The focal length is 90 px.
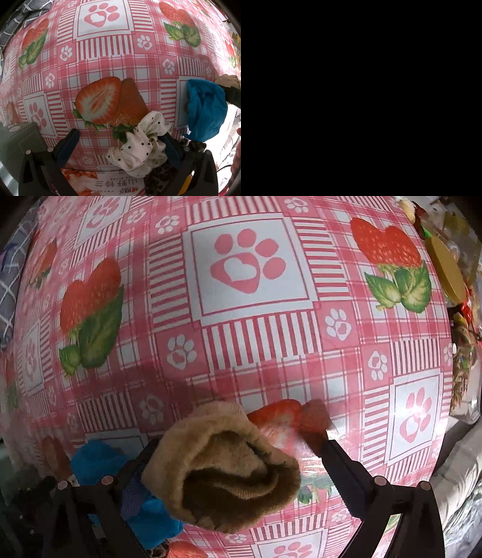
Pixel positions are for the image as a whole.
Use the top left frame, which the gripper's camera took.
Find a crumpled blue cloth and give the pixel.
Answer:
(206, 109)

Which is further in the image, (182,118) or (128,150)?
(182,118)

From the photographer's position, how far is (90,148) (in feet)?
0.38

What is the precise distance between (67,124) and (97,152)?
2.27 inches

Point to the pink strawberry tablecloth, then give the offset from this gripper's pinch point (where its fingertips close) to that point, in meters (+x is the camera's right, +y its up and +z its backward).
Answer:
[105, 60], offset (-0.014, 0.080, 0.039)

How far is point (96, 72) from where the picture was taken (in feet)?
0.31

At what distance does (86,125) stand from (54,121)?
0.169ft

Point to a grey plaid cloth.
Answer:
(22,11)

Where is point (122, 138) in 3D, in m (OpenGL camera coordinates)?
(0.005, -0.046, -0.112)

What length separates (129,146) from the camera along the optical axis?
3.15 inches

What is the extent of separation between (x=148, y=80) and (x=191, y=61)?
7.8 centimetres

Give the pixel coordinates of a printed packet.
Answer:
(112, 185)

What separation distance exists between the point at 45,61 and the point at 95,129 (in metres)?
0.12

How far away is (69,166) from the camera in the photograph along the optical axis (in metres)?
0.13

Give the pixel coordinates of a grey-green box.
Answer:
(19, 140)

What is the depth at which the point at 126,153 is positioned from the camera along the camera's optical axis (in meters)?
0.08

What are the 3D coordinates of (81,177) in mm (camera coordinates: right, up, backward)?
(-63, -128, -109)

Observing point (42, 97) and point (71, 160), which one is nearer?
point (42, 97)

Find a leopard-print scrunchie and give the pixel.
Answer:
(162,179)

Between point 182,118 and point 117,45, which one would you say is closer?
point 117,45

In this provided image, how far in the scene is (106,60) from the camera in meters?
0.09

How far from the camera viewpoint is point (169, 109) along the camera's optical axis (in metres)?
0.11

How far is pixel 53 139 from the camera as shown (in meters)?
0.11
